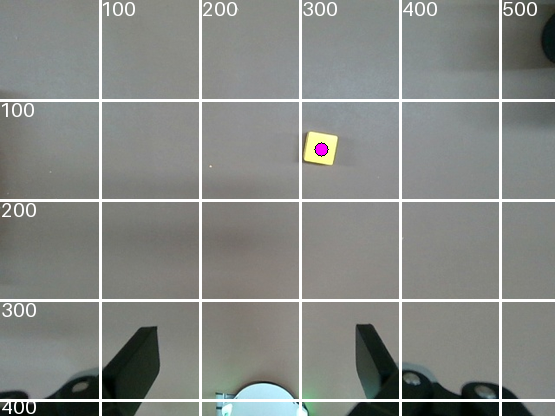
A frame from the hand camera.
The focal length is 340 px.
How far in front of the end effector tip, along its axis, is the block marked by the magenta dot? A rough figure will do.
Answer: 0.42 m
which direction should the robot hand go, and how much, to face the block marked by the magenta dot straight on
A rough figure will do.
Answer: 0.08 m right / 0.11 m up
